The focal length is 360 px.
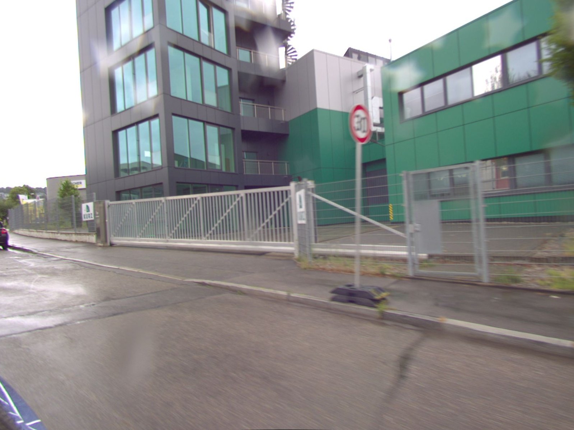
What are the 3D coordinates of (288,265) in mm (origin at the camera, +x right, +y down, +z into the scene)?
(60, 1378, 10043)

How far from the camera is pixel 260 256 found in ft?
38.7

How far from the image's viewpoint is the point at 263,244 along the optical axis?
11397 millimetres

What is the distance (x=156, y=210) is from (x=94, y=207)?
188 inches

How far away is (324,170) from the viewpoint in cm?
2546

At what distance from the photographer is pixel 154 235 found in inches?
592

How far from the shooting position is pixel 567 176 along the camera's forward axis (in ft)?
41.0

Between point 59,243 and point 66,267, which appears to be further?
point 59,243

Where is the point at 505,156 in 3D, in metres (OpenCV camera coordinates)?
(8.52, -2.23, 13.95)

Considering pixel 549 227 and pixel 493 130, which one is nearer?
pixel 549 227

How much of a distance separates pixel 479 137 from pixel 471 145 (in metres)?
0.42

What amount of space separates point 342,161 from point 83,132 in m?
19.4

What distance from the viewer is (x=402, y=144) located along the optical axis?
1786cm

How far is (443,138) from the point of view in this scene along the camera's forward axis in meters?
16.0

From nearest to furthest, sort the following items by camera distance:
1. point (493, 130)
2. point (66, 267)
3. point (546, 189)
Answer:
1. point (66, 267)
2. point (546, 189)
3. point (493, 130)

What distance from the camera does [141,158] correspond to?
22483 millimetres

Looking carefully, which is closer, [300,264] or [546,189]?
[300,264]

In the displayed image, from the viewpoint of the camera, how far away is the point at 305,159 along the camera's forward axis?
26.9 metres

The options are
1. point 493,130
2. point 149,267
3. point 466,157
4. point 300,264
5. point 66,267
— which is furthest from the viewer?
point 466,157

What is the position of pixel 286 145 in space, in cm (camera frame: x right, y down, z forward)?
(-3, -543, 2884)

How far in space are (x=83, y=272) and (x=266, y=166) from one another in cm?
2008

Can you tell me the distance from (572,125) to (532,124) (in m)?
1.24

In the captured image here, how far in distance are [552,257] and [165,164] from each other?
19.0 metres
